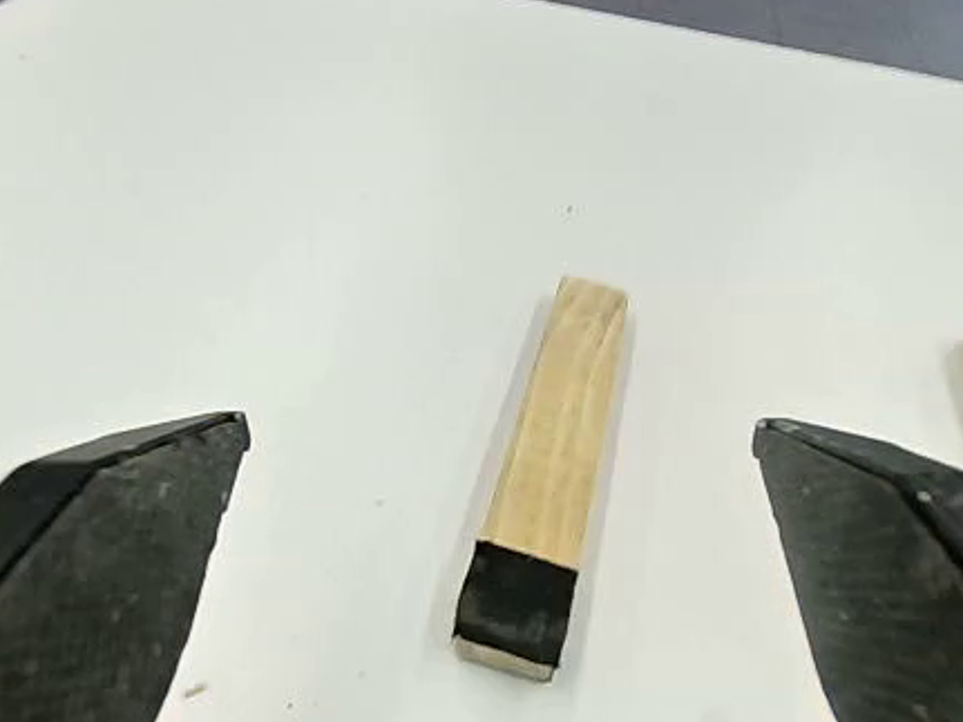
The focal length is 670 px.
1. Any idea how wide the short black-tipped crossbar is?
About 2.5 cm.
2. Quick one: depth of the short black-tipped crossbar?
About 17.0 cm.
